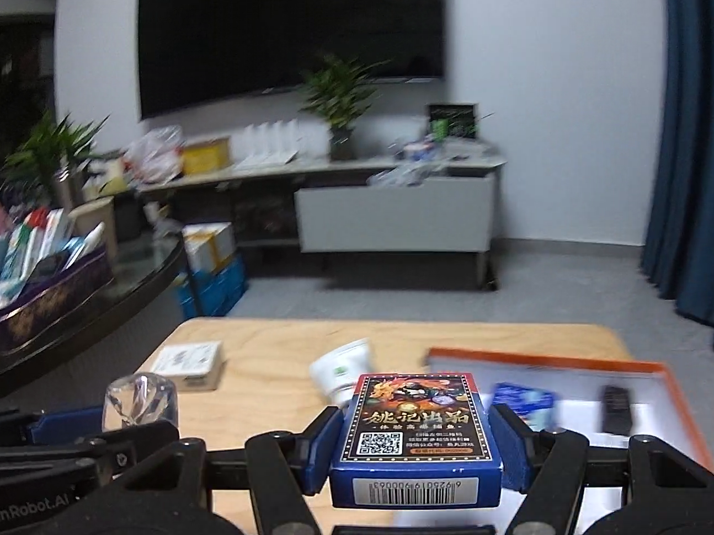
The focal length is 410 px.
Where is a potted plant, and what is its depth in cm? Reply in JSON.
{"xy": [339, 96], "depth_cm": 129.0}
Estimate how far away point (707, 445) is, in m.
0.768
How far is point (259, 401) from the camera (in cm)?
38.2
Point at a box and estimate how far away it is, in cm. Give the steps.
Position in the image: (415, 445)
Edges: (339, 441), (493, 441)
Apparent size = 493 − 339 = 154 px
True size ≈ 4.7 cm
Distance = focal length × true size / apparent size = 410 × 4.7 / 154 = 12.5 cm
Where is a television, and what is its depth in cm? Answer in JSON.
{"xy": [246, 12], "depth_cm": 126.7}
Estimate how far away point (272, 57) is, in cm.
137.2
